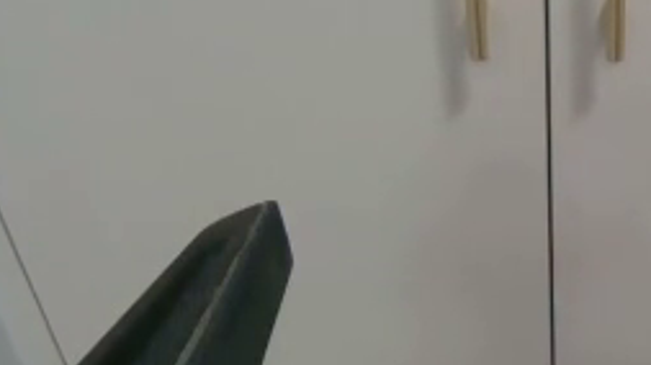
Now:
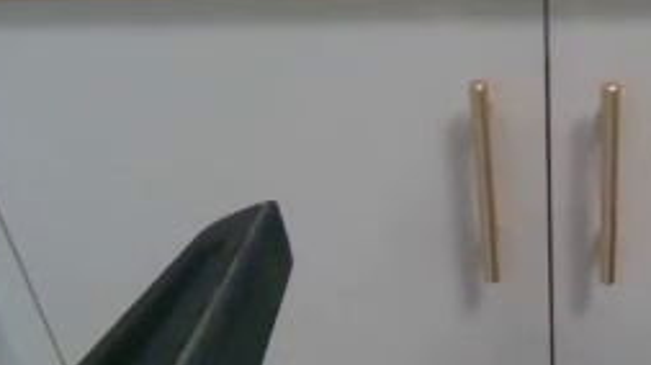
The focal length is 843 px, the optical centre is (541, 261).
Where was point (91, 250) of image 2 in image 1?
[17, 39]
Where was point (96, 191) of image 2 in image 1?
out of view
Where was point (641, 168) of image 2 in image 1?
out of view
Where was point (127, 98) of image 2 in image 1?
out of view
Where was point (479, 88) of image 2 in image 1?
out of view
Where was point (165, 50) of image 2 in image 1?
out of view
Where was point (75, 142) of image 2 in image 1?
out of view
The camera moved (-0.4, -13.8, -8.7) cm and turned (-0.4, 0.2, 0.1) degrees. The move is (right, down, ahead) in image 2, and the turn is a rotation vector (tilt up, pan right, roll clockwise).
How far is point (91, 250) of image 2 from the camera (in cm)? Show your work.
Match in image 1: (17, 39)
Lens distortion: too large to triangulate
Depth ~ 61.7 cm
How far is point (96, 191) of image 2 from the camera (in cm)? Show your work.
Match in image 1: out of view, so can't triangulate
Depth ~ 58.8 cm
